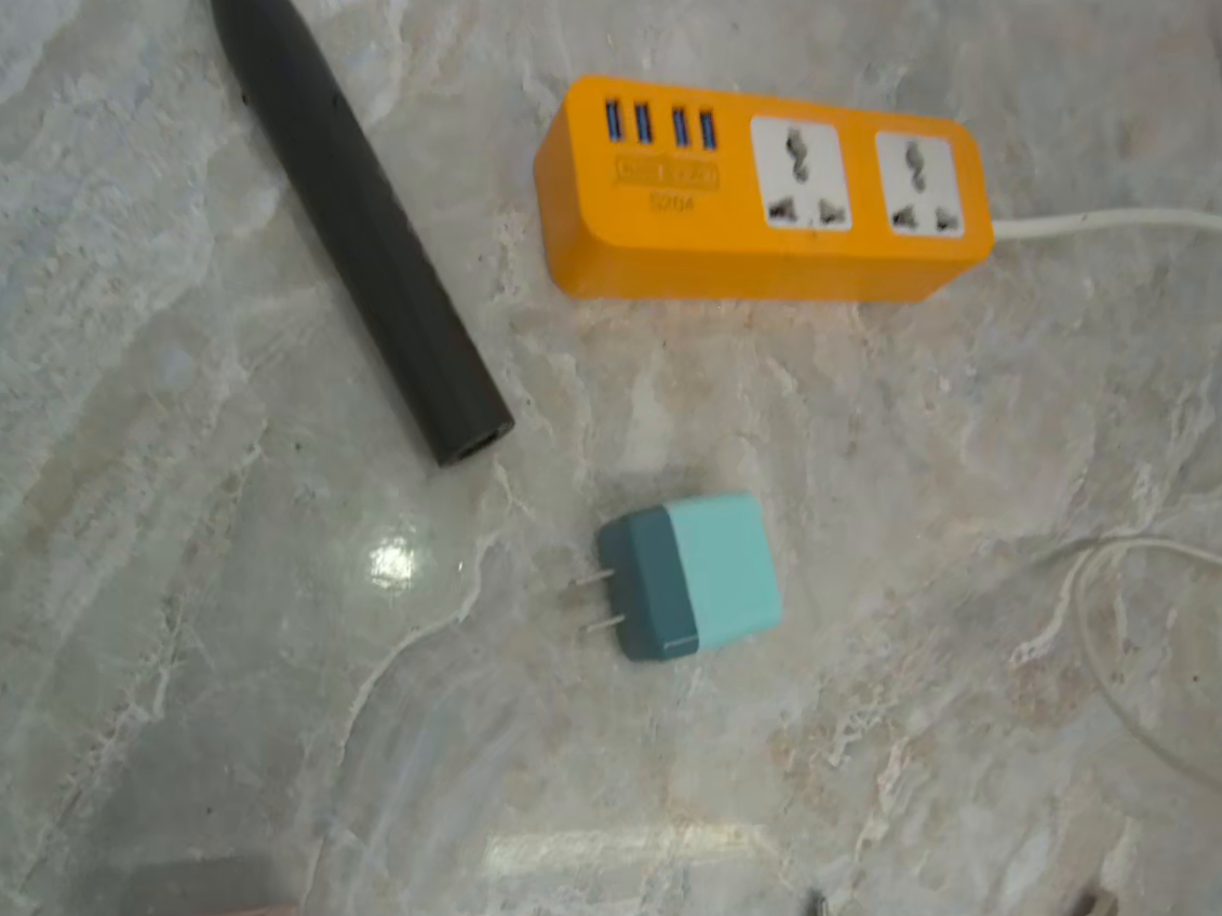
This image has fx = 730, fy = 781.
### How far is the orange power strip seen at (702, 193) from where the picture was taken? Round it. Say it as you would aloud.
Twenty-two centimetres

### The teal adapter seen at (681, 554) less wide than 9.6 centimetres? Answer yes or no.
Yes

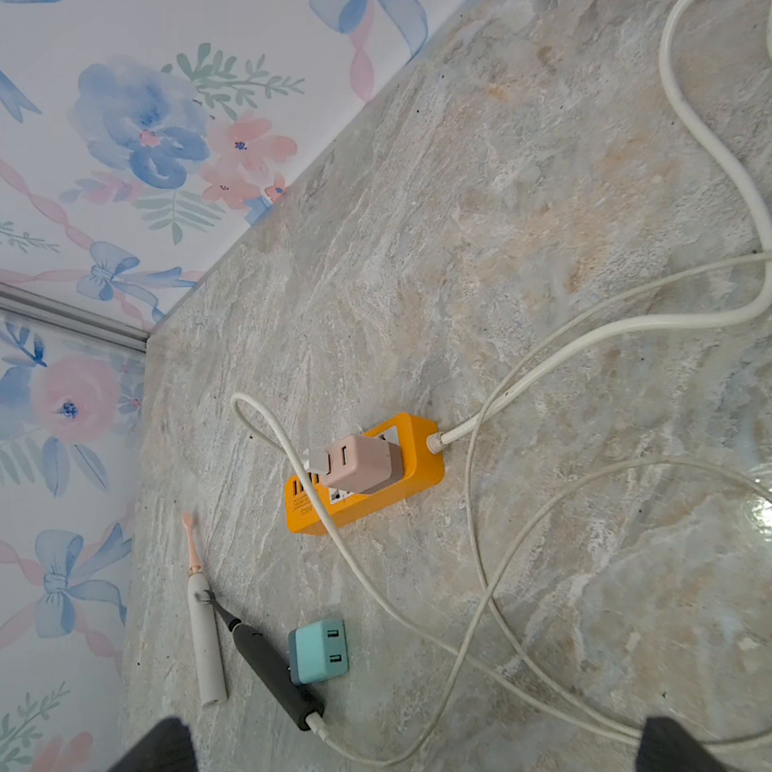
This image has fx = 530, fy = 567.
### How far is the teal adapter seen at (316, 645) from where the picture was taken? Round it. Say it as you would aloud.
Forty-two centimetres

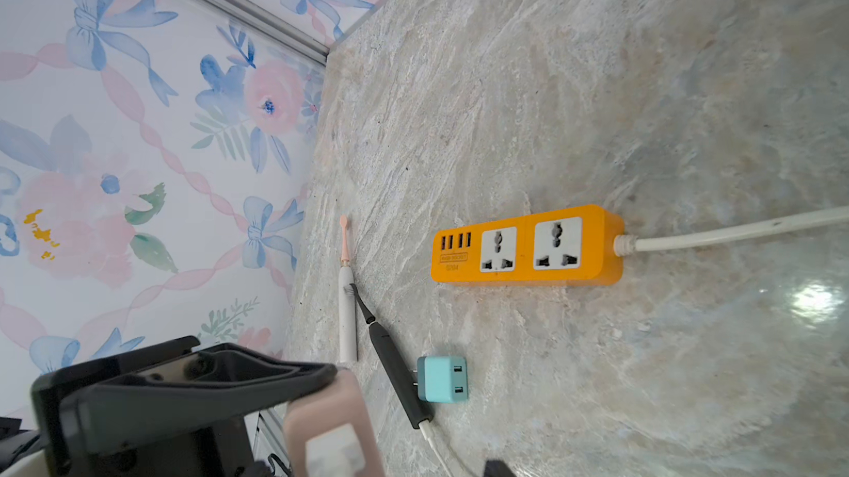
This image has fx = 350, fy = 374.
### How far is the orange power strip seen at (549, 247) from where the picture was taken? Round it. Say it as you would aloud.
Twenty-six centimetres

